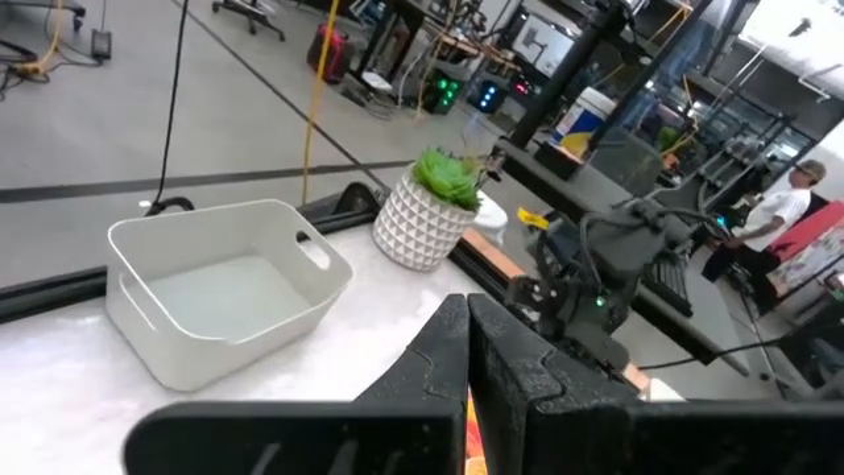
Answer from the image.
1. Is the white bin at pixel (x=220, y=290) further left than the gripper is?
Yes
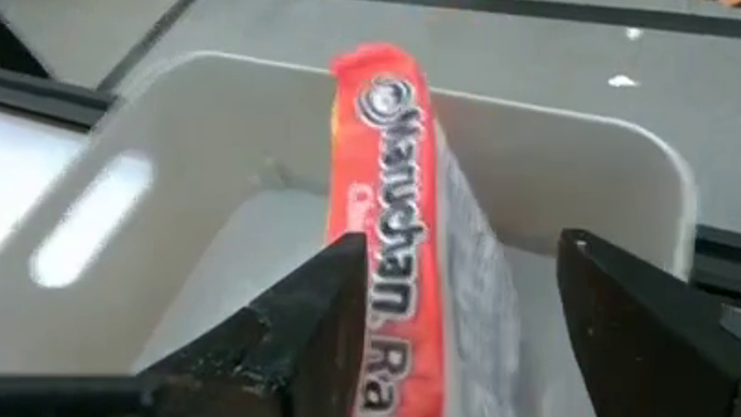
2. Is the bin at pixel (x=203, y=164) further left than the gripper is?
Yes
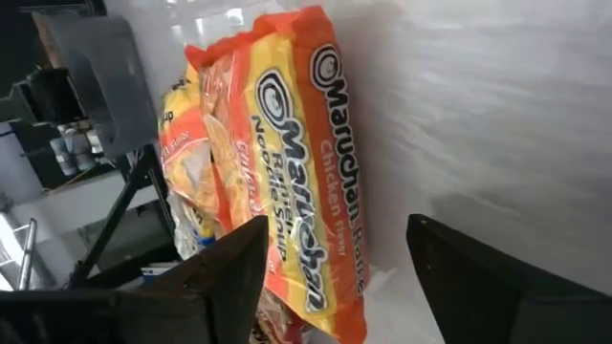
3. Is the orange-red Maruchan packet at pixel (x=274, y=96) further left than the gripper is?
Yes
